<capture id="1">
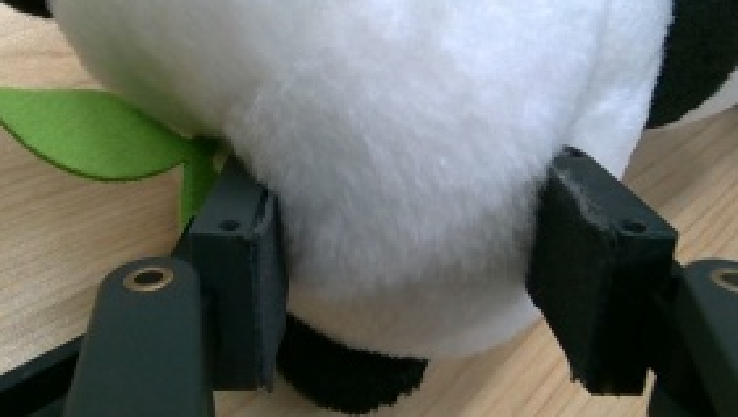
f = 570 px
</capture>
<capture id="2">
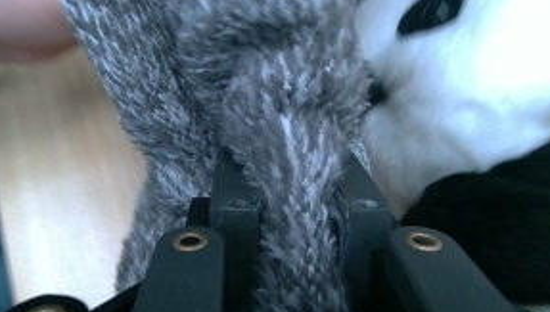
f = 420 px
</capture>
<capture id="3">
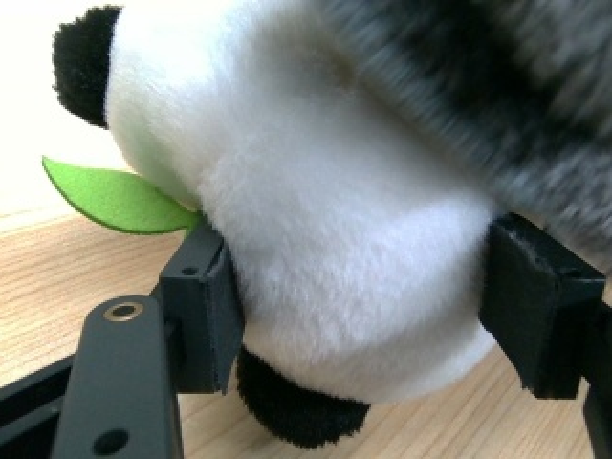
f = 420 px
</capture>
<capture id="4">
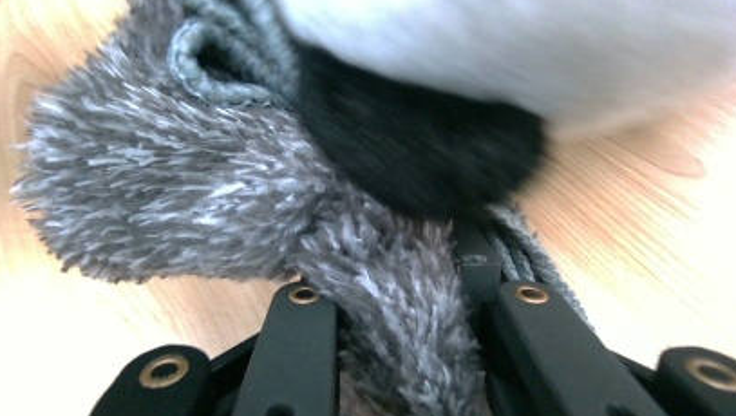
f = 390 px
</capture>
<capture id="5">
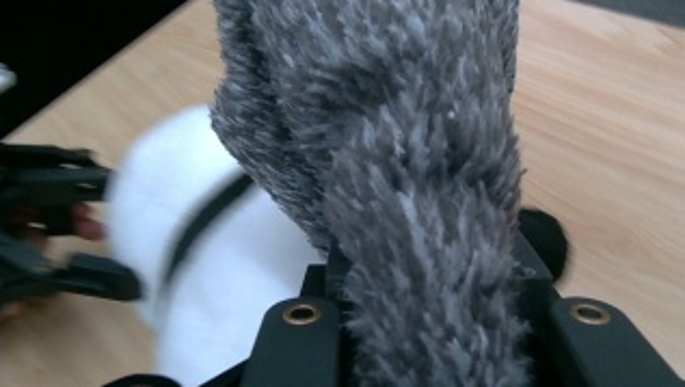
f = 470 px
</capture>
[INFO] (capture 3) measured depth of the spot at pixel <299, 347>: 3.2 inches
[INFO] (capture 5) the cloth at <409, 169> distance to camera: 2.9 inches
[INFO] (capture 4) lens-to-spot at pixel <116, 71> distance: 3.2 inches
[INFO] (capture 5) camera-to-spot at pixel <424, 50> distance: 2.9 inches
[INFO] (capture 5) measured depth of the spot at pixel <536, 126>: 12.5 inches
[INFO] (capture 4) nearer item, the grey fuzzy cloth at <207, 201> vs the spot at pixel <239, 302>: the grey fuzzy cloth at <207, 201>
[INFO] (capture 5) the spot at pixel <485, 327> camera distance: 2.6 inches
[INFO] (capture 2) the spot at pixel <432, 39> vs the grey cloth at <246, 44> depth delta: 2.3 inches
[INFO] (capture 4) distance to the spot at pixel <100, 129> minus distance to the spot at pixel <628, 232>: -2.6 inches
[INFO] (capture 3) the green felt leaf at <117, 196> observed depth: 3.9 inches
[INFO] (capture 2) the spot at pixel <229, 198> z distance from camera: 3.1 inches
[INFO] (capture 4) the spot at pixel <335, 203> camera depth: 3.1 inches
